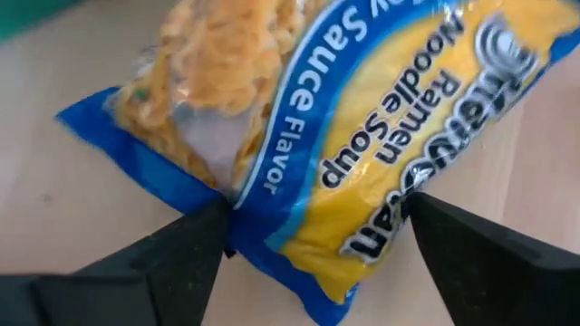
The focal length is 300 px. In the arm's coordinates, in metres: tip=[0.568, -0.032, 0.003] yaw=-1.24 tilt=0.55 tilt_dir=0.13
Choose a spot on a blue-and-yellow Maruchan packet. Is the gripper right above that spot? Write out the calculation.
Blue-and-yellow Maruchan packet: at (362, 154)
Spot straight below the gripper: (317, 213)
Gap right in the image: about 0.008 m
Gap up in the image: about 0.017 m
Image right, in the arm's axes = (cos(yaw), sin(yaw)) = (cos(-1.24), sin(-1.24)) = (0.325, -0.946)
Image up, in the arm's axes = (-sin(yaw), cos(yaw)) = (0.946, 0.325)
Move = gap right * image right + gap up * image up = 0.008 * (0.325, -0.946) + 0.017 * (0.946, 0.325) = (0.019, -0.002) m
New position = tip + move = (0.568, -0.032) + (0.019, -0.002) = (0.587, -0.034) m
Length of the move = sqrt(0.019^2 + (-0.002)^2) = 0.019 m
Lined up (within 0.02 m)? 0.019 < 0.02, so yes
